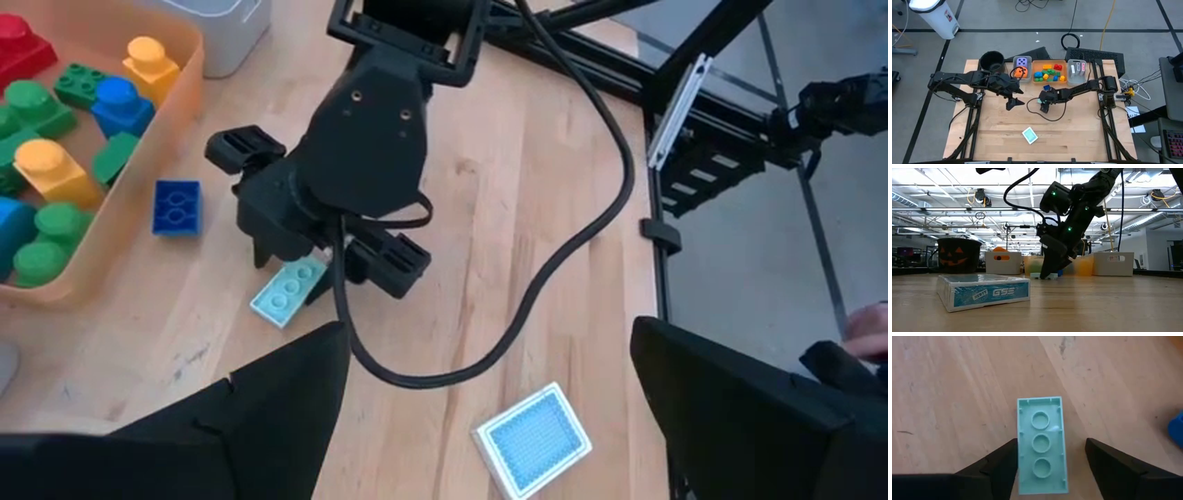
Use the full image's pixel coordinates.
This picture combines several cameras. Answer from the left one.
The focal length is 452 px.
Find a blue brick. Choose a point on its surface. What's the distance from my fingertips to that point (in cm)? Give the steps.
Where the fingertips would meet: pixel (488, 334), depth ≈ 11.0 cm
Blue brick: pixel (177, 208), depth ≈ 35.9 cm
Ahead = object depth − fingertip depth = 35.9 − 11.0 = 24.9 cm
Right of the fingertips ≈ -22.8 cm
Down from the fingertips ≈ -5.6 cm
Total distance = √(ahead² + right² + down²) = √(24.9² + (-22.8)² + (-5.6)²) = 34.2 cm
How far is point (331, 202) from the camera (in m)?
0.229
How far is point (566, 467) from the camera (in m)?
0.398
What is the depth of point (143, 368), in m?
0.326
